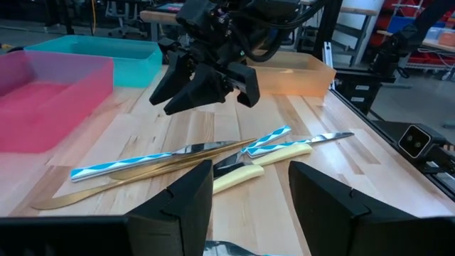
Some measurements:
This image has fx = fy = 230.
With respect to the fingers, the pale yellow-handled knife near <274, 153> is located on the right.
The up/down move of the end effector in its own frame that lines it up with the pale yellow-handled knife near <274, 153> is 0.091 m down.
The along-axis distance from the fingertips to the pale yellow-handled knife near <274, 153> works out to 0.206 m.
